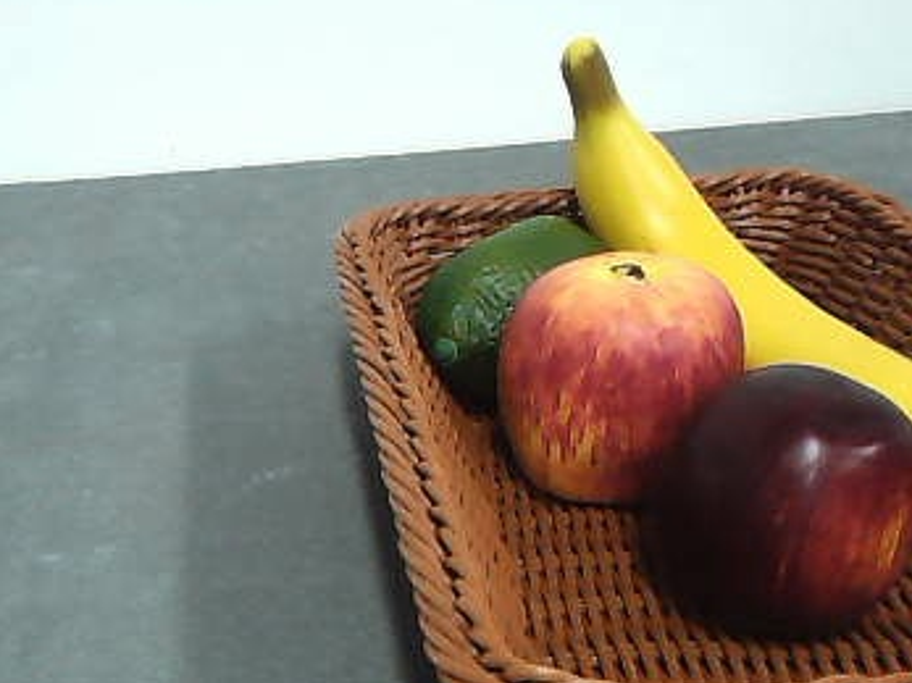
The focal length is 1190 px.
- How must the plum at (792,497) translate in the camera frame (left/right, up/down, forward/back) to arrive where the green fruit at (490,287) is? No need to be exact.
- left by 2 in, up by 3 in and forward by 4 in
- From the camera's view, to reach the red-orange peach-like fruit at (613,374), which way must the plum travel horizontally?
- left
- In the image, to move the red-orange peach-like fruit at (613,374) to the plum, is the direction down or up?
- down
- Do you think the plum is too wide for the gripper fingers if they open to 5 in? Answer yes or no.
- no
